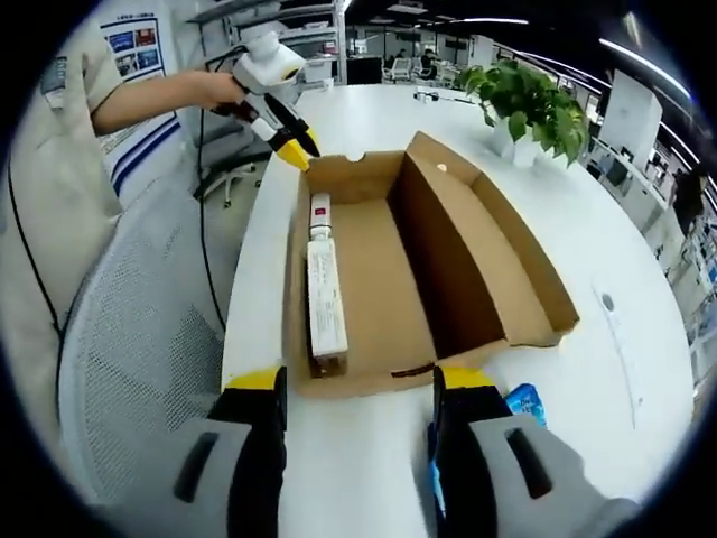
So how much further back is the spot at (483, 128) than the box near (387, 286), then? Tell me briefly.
40.1cm, approximately.

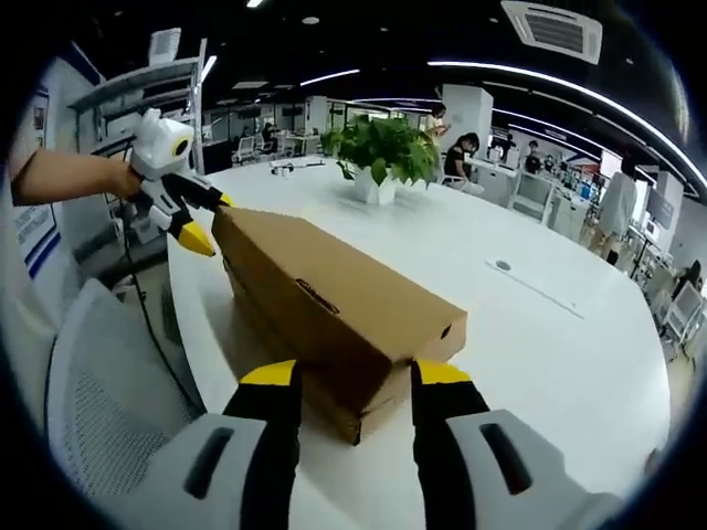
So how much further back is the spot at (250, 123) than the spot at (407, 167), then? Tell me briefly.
445.5cm, approximately.

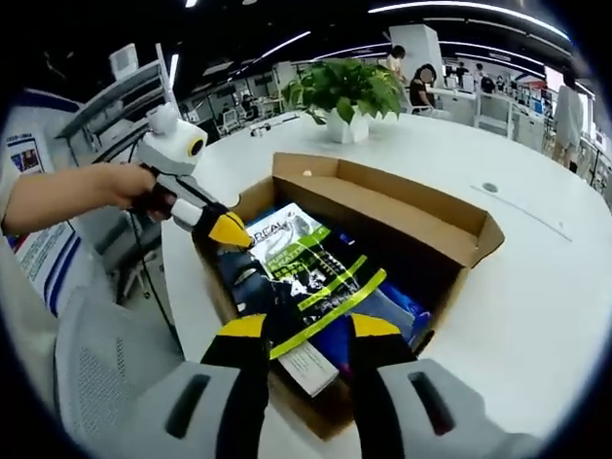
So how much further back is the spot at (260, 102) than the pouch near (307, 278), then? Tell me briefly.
456.4cm, approximately.

